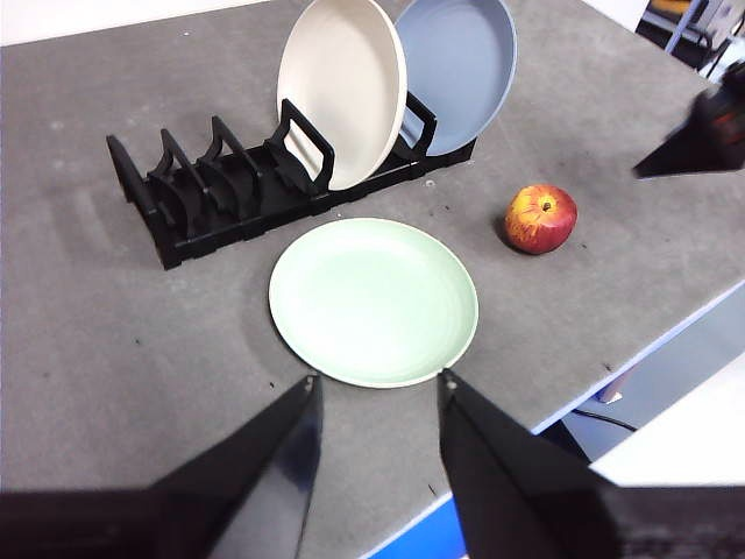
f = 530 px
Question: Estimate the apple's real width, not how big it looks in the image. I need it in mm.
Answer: 69 millimetres

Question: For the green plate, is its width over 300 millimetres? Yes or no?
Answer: no

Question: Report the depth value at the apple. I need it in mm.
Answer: 548 millimetres

